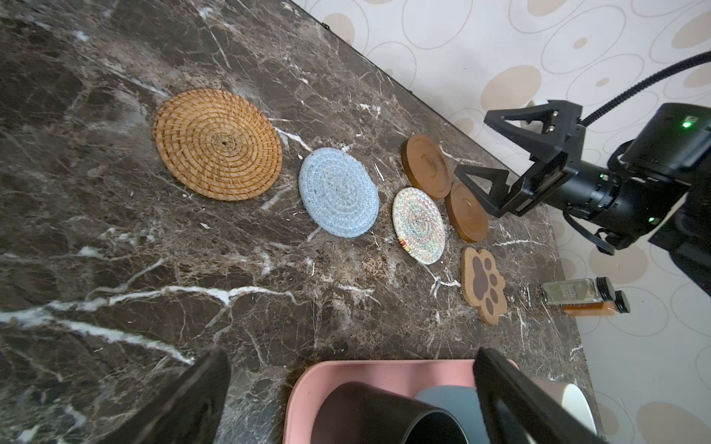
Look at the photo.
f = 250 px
The black cup at (384,415) to the spot at (214,382), how far, in centimeters?
=> Roughly 13.1 cm.
Depth estimate for the black cup at (384,415), please. Give it in centimeters.
=> Roughly 17.0 cm.
Estimate the camera's range to the spot at (214,382). Give it in centimeters.
=> Roughly 8.5 cm from the viewpoint.
